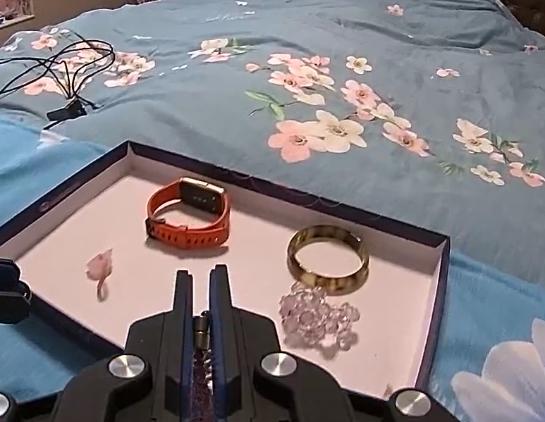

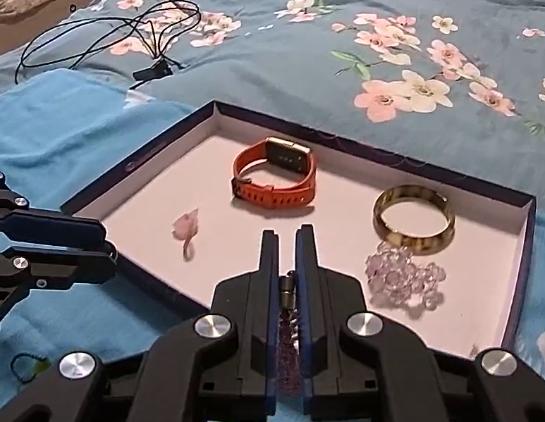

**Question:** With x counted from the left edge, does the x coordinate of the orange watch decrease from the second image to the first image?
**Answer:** yes

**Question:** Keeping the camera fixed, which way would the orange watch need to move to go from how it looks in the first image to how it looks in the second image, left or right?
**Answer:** right

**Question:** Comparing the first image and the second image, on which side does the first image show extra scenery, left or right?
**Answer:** right

